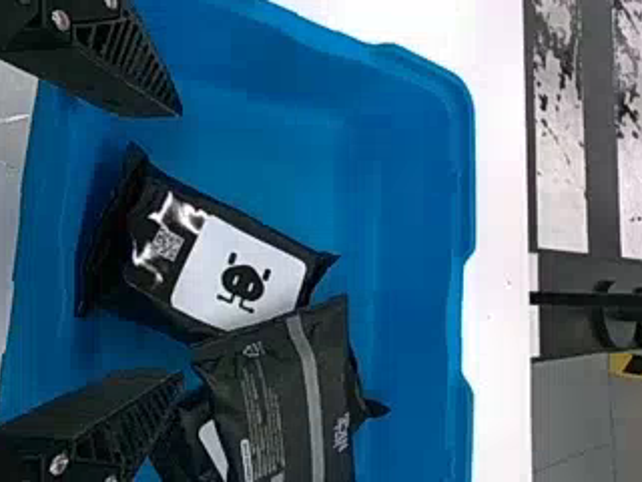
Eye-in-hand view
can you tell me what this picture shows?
a gripper is held over a blue plastic bin with a few shiny black packets inside, and there's a white surface next to it.
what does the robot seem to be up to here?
it looks like it's reaching into a bin to pick up one of the packets.
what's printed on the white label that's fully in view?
it has a simple black cartoon face that looks like a pig, with two eyes, a snout and a little mouth.
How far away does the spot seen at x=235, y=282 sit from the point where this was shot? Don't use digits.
Two hundred thirty-nine millimetres.
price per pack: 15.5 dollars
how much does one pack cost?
15.5 dollars
